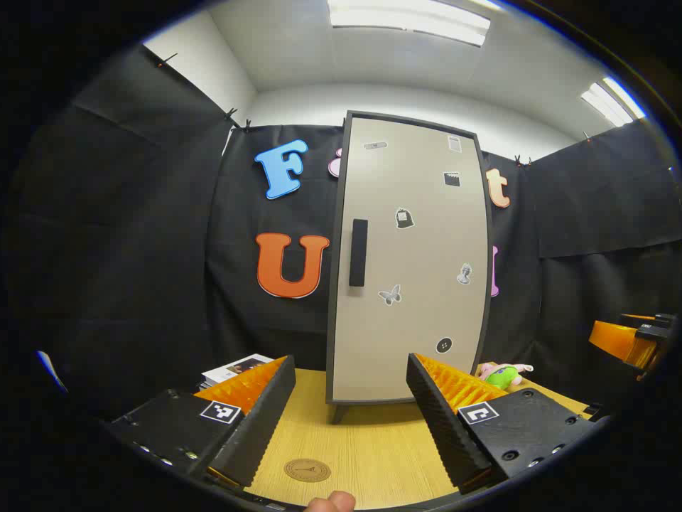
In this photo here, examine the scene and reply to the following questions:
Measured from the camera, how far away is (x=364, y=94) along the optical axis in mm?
1327

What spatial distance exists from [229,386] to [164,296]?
86.0 cm

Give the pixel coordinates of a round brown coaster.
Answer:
(307, 470)

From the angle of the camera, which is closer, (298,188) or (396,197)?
(396,197)

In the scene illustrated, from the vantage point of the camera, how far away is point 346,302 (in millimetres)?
452

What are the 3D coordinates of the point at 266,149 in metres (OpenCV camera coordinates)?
(-0.400, -0.625, 1.024)

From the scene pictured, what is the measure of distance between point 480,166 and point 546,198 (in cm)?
83.7

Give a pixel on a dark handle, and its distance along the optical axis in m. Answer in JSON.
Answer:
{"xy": [358, 252], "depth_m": 0.453}

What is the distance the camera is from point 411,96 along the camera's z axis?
1254mm

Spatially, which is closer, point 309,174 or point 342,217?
point 342,217

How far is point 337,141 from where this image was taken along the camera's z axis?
1.07 metres

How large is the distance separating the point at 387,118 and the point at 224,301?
986 millimetres

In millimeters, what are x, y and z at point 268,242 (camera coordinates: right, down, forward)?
(-308, -63, 935)

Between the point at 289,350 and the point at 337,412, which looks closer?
the point at 337,412

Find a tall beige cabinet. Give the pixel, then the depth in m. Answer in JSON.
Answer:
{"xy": [410, 264], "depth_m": 0.459}

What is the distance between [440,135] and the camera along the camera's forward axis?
0.48m

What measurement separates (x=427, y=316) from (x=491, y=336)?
2.521 ft

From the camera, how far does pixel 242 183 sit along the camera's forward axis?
97.3cm

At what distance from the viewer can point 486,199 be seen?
461mm

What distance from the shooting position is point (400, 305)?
0.45m

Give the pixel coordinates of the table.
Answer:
(367, 448)
